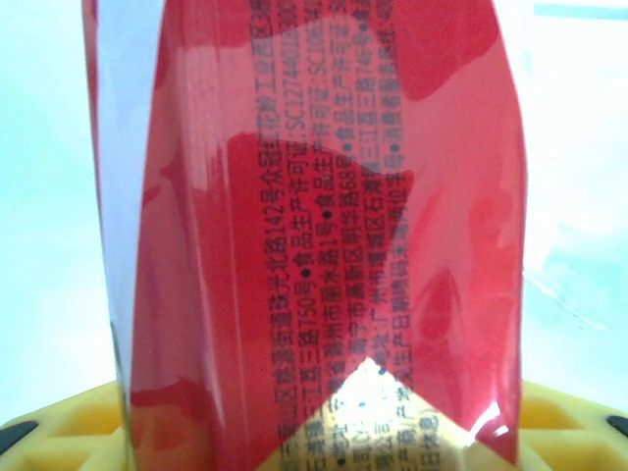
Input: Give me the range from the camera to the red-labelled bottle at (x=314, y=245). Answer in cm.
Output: 5.2 cm
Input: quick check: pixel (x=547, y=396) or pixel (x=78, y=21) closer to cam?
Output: pixel (x=547, y=396)
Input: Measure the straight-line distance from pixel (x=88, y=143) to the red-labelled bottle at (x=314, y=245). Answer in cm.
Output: 30.2 cm
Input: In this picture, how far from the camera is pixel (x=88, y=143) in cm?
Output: 29.1 cm
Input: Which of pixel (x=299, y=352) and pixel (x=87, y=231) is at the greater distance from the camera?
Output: pixel (x=87, y=231)
